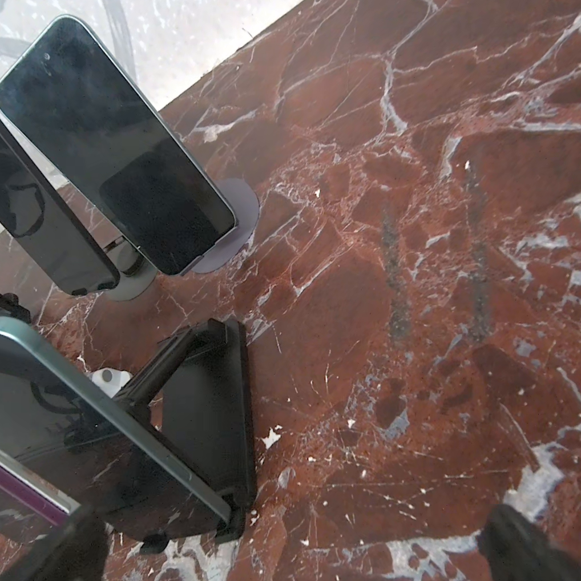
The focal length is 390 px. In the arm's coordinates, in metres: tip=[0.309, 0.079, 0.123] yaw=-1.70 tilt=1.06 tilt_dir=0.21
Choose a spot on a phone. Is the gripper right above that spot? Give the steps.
Phone: at (69, 97)
Going straight down, the gripper lands at: (411, 521)
Error right in the picture ≈ -0.127 m
Error up in the picture ≈ 0.207 m
Picture right, in the arm's axes = (cos(yaw), sin(yaw)) = (cos(-1.70), sin(-1.70)) = (-0.129, -0.992)
Picture up, in the arm's axes = (-sin(yaw), cos(yaw)) = (0.992, -0.129)
Move = error right · picture right + error up · picture up = -0.127 · (-0.129, -0.992) + 0.207 · (0.992, -0.129) = (0.222, 0.099) m
New position = tip + move = (0.309, 0.079) + (0.222, 0.099) = (0.531, 0.178) m
Length of the move = √(0.222² + 0.099²) = 0.243 m
Lined up (within 0.02 m)? 0.243 ≥ 0.02, so no
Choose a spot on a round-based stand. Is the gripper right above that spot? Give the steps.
Round-based stand: at (138, 271)
Going straight down, the gripper lands at: (411, 521)
Error right in the picture ≈ -0.224 m
Error up in the picture ≈ 0.200 m
Picture right, in the arm's axes = (cos(yaw), sin(yaw)) = (cos(-1.70), sin(-1.70)) = (-0.129, -0.992)
Picture up, in the arm's axes = (-sin(yaw), cos(yaw)) = (0.992, -0.129)
Move = error right · picture right + error up · picture up = -0.224 · (-0.129, -0.992) + 0.200 · (0.992, -0.129) = (0.227, 0.196) m
New position = tip + move = (0.309, 0.079) + (0.227, 0.196) = (0.536, 0.275) m
Length of the move = √(0.227² + 0.196²) = 0.300 m
Lined up (within 0.02 m)? 0.300 ≥ 0.02, so no
